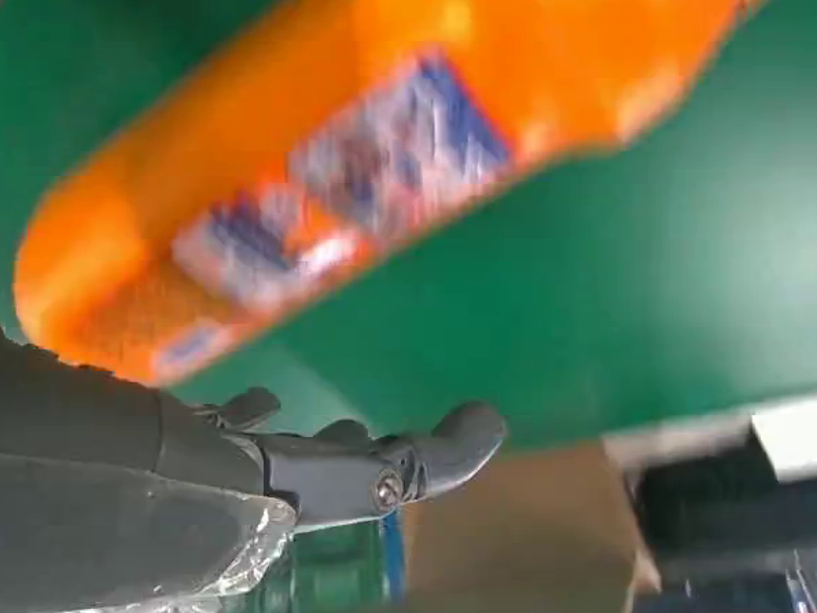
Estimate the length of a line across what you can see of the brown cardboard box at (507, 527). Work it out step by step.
Actual size ≈ 22.4 cm
Endpoints: (405, 527), (636, 527)
Apparent size = 636 - 405 = 231 px
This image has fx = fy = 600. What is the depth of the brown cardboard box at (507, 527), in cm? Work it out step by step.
Distance = focal length × actual size / apparent size = 600 × 22.4 / 231 = 58.2 cm
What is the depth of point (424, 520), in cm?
62.4
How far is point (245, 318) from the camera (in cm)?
21.6
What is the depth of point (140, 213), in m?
0.189
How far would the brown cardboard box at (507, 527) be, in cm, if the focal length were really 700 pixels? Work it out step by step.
Distance = focal length × actual size / apparent size = 700 × 22.4 / 231 = 67.9 cm
